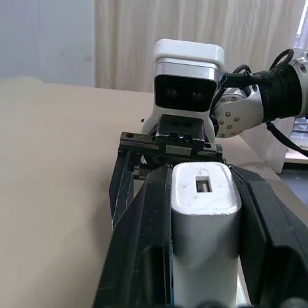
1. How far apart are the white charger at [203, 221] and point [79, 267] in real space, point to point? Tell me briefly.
roughly 115 mm
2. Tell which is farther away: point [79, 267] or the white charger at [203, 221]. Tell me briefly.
Looks like point [79, 267].
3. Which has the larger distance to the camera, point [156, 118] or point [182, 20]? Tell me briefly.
point [182, 20]
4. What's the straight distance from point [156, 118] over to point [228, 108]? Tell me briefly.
Best guess: 100 mm.
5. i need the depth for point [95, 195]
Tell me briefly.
It's roughly 224 mm from the lens.
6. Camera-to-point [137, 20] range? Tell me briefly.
Point [137, 20] sits about 1071 mm away.
